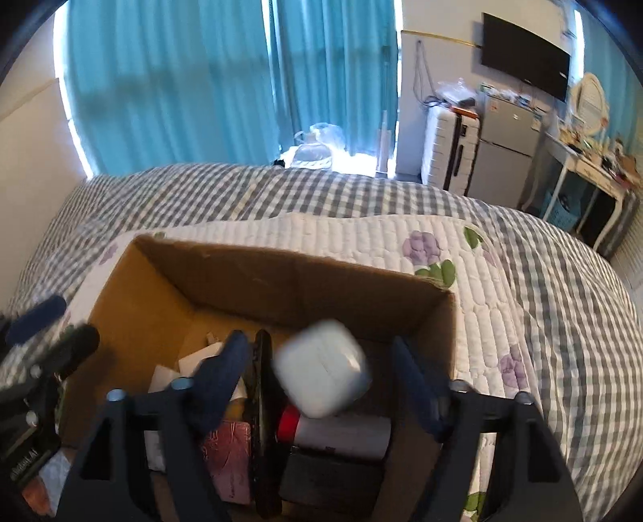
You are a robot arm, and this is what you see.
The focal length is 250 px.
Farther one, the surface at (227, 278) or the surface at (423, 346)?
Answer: surface at (227, 278)
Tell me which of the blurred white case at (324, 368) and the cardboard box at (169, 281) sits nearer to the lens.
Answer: blurred white case
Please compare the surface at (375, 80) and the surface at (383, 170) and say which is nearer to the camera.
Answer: surface at (375, 80)
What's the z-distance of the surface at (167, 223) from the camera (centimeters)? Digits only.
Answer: 31.5
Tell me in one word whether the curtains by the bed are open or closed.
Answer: Closed
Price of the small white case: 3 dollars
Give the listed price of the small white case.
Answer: 3 dollars
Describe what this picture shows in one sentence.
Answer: Dark gripper fingers reach over an open cardboard box holding assorted small items on a bed, with blue curtains, a wall-mounted TV, a suitcase and a vanity table in the background.
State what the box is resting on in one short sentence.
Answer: It is resting on a bed with a floral quilt and a checked cover.
